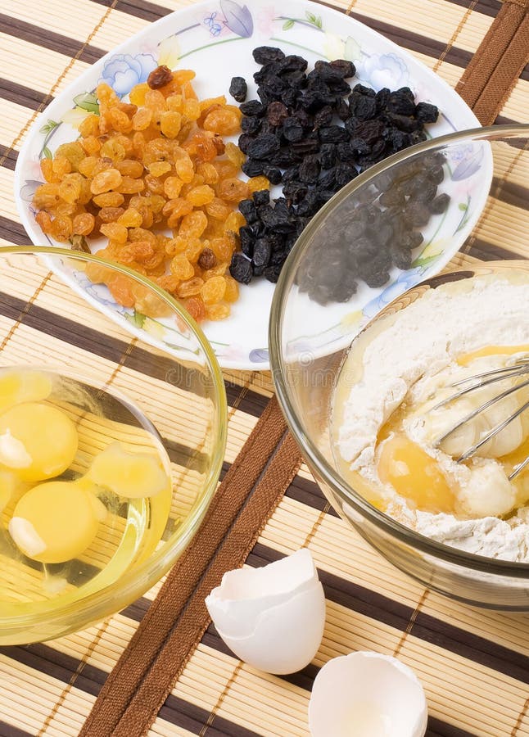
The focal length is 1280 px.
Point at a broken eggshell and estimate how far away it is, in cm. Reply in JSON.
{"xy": [271, 613], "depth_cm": 47.7}
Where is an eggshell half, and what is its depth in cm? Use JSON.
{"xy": [259, 592], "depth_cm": 49.9}
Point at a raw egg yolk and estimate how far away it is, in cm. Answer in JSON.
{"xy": [54, 522], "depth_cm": 50.8}
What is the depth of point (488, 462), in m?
0.487
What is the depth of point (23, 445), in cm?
51.7
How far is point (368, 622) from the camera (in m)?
0.518
